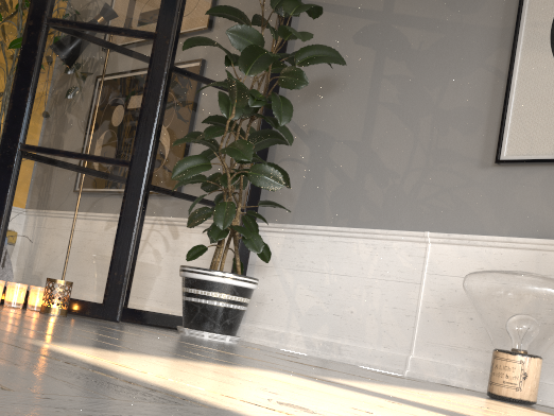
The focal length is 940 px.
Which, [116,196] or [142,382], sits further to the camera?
[116,196]

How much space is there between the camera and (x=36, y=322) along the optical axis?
2.93 m

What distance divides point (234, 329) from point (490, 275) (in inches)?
54.8

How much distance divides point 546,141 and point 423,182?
616mm

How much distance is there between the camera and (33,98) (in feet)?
13.0

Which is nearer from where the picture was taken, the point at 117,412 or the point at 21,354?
the point at 117,412

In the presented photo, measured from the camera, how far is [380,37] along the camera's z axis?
4394mm

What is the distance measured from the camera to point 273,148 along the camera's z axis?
15.8ft

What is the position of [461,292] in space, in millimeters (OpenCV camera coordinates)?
(732, 336, 3732)

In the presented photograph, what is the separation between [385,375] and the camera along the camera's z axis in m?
3.59

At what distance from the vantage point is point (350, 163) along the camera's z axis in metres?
4.37

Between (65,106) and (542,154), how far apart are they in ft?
6.40

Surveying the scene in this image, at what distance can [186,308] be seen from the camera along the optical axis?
13.5 ft

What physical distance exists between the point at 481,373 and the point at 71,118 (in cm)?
196

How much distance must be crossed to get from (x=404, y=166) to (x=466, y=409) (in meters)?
1.88

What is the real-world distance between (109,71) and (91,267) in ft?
2.72

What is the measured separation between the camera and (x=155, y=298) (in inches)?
175

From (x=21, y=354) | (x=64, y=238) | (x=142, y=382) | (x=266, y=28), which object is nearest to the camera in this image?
(x=142, y=382)

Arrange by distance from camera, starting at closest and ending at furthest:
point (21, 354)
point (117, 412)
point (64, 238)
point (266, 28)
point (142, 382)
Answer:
1. point (117, 412)
2. point (142, 382)
3. point (21, 354)
4. point (64, 238)
5. point (266, 28)

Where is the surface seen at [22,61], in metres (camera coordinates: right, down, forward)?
(-1.08, -0.62, 3.98)

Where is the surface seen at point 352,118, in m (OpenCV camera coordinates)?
(0.36, -0.42, 4.42)

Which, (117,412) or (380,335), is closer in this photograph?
(117,412)

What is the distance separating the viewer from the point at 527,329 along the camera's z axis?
3061mm
